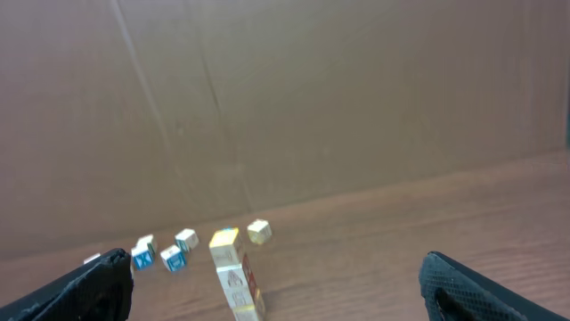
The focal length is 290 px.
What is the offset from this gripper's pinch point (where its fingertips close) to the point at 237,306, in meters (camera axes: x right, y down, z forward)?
(-0.053, 0.140, 0.247)

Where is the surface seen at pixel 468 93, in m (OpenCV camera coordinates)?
(0.357, -0.126, 0.548)

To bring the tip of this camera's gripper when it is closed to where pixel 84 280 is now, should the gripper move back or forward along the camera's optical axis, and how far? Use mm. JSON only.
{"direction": "back", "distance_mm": 22}

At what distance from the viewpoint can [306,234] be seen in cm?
51.5

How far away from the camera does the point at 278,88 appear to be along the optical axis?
1.885ft

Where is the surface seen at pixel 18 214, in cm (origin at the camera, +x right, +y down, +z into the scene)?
(-68.5, 14.3, 74.3)

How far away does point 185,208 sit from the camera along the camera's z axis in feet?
2.25

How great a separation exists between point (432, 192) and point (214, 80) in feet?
1.57

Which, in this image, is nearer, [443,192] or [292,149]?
[443,192]

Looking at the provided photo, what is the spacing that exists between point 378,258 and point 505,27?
46.8 centimetres

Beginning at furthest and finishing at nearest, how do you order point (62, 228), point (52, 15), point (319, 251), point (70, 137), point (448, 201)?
1. point (62, 228)
2. point (70, 137)
3. point (52, 15)
4. point (448, 201)
5. point (319, 251)

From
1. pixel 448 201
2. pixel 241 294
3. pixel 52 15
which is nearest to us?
pixel 241 294

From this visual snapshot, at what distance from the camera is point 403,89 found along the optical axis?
556mm

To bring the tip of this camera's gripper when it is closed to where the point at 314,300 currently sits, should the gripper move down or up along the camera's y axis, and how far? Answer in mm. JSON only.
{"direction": "down", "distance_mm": 146}

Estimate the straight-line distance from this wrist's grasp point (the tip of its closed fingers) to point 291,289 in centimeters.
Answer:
33.5

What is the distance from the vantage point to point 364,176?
2.029 ft

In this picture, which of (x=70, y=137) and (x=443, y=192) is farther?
(x=70, y=137)

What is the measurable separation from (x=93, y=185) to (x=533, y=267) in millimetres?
829

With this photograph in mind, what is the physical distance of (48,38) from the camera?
0.58 m

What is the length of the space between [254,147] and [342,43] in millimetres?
270

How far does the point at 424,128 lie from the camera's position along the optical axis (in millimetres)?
577

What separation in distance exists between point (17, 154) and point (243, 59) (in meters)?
0.60

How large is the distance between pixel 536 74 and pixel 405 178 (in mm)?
299

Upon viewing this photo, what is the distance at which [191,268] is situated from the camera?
505 mm

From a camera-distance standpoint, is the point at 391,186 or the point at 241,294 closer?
the point at 241,294

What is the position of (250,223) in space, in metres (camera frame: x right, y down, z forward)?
(-0.068, 0.137, 0.617)

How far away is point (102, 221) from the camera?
0.72 metres
